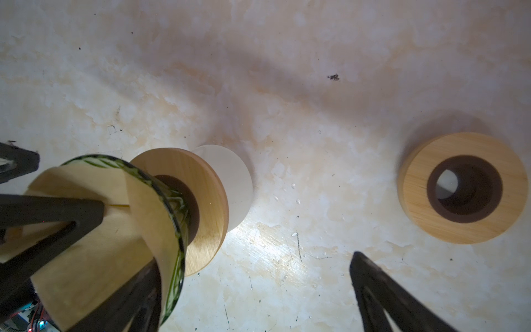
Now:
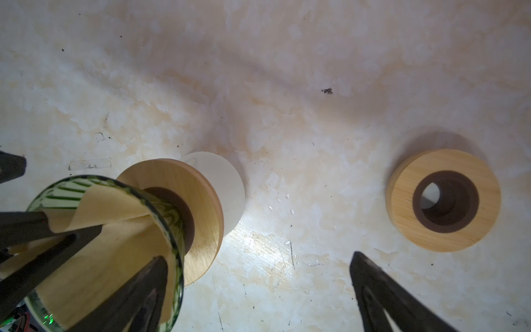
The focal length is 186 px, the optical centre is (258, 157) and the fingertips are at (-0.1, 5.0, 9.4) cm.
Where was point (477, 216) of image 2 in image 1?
[501, 205]
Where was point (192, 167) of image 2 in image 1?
[199, 157]
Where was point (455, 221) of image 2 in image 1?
[476, 210]
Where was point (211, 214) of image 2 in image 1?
[216, 205]
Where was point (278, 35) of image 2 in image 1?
[283, 23]
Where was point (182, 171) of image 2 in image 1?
[189, 160]
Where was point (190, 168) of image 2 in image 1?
[197, 157]
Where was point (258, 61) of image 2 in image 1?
[263, 50]
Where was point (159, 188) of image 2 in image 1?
[166, 176]
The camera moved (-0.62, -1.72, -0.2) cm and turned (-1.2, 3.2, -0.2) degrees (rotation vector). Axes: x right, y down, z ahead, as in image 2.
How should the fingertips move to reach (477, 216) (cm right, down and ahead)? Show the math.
Match in image 1: (501, 205)
Lens distortion: small
Corrected for the turn = (501, 205) rotated by (1.2, -3.2, 0.2) degrees = (474, 199)
Parallax in y = 199 - 216 = -17 px
Pixels from centre = 199 - 157 = 42 px
Depth = (focal length * move down - pixels from centre * move ahead) / parallax = (186 * (-1.72) - 42 * (-0.2)) / (-17) = (-319.92 - (-8.4)) / (-17) = -311.52 / (-17) = 18.3 cm
Right of the camera ~ 21.7 cm
Down from the camera ~ 5.5 cm
From the fingertips = (right, down, depth) - fingertips = (21.7, 5.5, 18.3) - (-0.1, 5.0, 9.4) = (21.8, 0.5, 8.9) cm
Between the fingers? no
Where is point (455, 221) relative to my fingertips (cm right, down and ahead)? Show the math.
Match in image 1: (476, 210)
Lens distortion: small, but non-square pixels can throw off triangulation
Depth ~ 19.0 cm
Right of the camera ~ 20.2 cm
Down from the camera ~ 6.1 cm
From the fingertips = (right, down, depth) - fingertips = (20.2, 6.1, 19.0) - (-0.1, 5.0, 9.4) = (20.3, 1.1, 9.6) cm
Between the fingers? no
